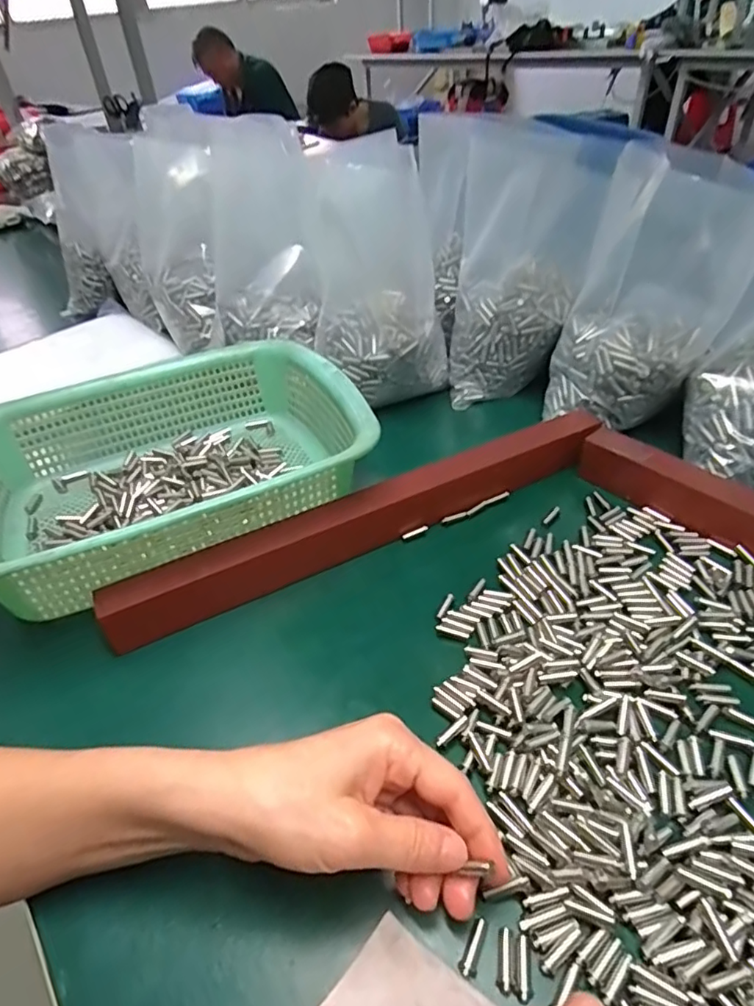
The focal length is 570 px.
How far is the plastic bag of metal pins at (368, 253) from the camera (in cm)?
53.1
